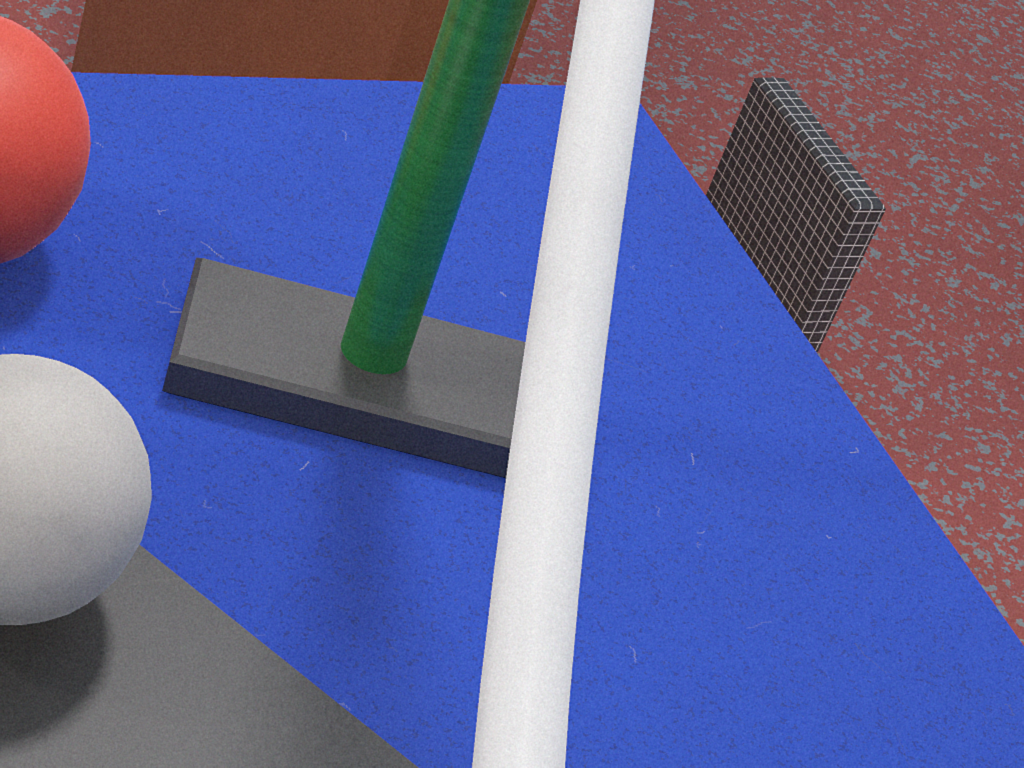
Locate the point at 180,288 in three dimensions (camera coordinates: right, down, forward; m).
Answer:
(-0.101, -0.029, 0.716)

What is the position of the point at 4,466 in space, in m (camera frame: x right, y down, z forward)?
(-0.118, 0.019, 0.546)

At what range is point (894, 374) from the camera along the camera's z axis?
241.2 cm

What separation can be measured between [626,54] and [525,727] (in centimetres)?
12.8

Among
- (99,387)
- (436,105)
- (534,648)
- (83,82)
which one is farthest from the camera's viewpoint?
(83,82)

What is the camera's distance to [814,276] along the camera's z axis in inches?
81.48

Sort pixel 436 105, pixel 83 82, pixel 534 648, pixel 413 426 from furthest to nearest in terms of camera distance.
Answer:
pixel 83 82 > pixel 413 426 > pixel 436 105 > pixel 534 648

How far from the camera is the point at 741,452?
735 mm

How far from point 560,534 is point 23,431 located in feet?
0.805

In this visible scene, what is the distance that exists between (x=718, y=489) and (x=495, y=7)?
181 mm

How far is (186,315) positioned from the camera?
683 mm

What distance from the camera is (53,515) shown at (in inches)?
21.63

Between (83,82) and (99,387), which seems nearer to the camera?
(99,387)

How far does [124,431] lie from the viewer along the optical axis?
56.9 centimetres

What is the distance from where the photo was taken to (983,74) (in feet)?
9.849

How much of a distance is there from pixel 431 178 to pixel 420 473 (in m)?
0.091

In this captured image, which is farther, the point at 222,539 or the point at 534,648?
the point at 222,539

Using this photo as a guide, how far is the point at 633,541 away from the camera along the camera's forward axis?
686mm

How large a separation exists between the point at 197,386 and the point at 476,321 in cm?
11.1

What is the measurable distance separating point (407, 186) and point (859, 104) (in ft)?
7.402

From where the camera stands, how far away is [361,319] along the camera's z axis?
2.228 feet

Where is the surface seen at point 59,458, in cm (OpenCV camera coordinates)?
(-10.6, 1.8, 55.1)
